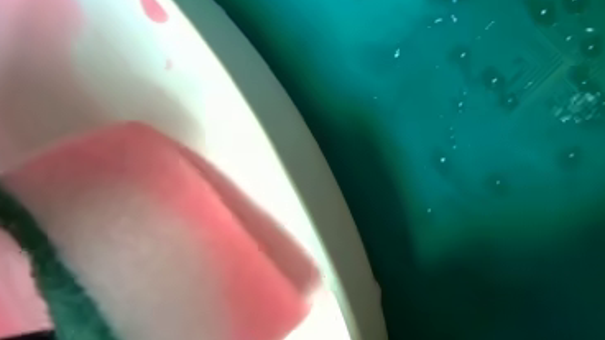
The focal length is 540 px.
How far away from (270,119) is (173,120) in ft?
0.09

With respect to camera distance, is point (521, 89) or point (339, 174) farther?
point (339, 174)

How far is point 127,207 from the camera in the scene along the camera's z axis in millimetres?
96

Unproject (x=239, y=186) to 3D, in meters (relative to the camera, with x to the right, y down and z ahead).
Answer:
(-0.011, 0.003, 0.102)

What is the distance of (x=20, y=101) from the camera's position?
13.7 cm

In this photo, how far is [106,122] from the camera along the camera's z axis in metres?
0.12

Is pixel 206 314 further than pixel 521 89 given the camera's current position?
Yes

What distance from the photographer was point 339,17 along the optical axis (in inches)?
3.26

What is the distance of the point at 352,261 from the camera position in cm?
8.9

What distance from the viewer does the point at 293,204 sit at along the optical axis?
0.10 meters

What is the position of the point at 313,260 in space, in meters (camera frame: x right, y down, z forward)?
(0.002, 0.017, 0.097)

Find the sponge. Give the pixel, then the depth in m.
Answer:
[145,271], 0.093 m

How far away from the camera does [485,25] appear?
0.232 ft

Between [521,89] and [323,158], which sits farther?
[323,158]

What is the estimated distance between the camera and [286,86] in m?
0.09

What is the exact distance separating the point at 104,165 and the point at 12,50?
5.1cm

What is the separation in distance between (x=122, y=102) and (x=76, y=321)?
0.05 metres

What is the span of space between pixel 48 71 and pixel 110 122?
0.066 ft
